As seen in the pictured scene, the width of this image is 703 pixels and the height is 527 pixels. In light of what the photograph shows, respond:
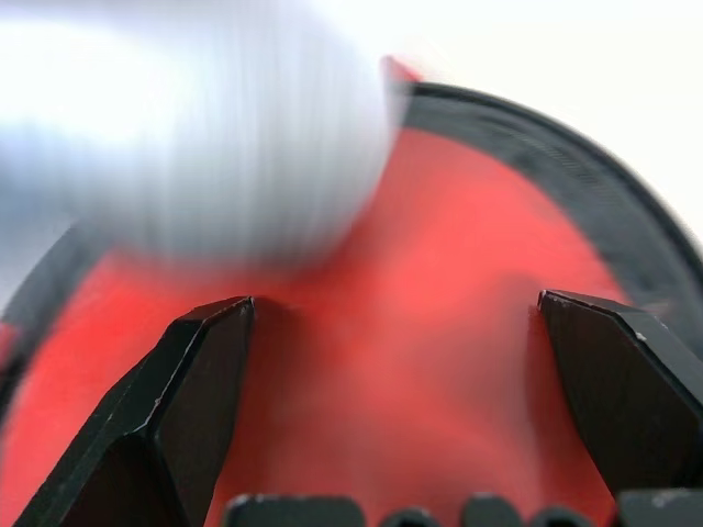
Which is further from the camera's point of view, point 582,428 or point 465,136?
point 465,136

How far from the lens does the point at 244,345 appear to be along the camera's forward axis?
0.09 m

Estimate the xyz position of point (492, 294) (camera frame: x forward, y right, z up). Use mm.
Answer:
(102, 35, -8)

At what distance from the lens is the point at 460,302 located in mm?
101

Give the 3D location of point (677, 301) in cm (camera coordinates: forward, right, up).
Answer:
(10.2, 7.9, -0.9)

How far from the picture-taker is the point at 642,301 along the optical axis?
0.335ft

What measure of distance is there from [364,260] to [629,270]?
0.216ft

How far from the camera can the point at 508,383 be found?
0.09 meters

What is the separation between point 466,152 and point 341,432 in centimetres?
8.2

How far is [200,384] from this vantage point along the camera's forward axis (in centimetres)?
7.0

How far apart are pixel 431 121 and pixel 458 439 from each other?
0.09 m

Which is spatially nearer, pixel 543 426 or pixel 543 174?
pixel 543 426

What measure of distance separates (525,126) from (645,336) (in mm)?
79

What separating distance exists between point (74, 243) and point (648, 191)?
15.3cm

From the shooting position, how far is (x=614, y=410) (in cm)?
7.4

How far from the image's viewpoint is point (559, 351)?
0.09 metres

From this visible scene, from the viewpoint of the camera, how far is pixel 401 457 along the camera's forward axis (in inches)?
3.37

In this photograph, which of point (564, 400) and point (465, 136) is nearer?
point (564, 400)

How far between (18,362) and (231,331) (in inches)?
2.50

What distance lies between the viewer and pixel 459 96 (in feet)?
0.44

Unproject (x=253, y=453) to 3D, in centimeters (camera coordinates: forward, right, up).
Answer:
(8.5, -1.8, -3.8)
